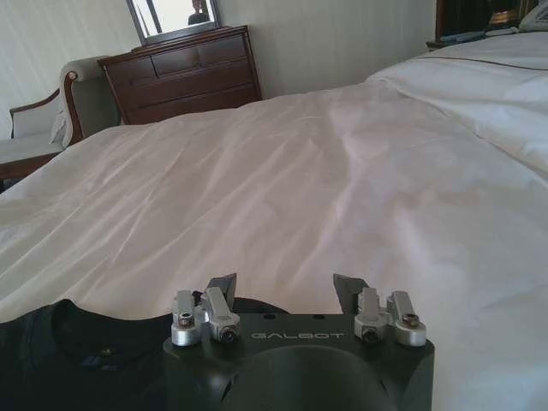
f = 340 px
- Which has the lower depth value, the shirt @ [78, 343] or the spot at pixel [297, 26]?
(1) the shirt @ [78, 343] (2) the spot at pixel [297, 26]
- 1
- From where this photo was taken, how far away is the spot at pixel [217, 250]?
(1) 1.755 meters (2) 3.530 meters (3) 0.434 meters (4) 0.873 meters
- 3
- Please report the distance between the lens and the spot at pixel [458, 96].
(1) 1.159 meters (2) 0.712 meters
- 2
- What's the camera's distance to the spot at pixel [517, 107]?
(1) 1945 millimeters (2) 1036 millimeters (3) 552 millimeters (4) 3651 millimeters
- 3
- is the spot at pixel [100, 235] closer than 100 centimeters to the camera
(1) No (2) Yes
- 2
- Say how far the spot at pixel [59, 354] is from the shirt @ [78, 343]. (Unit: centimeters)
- 1.7 centimeters
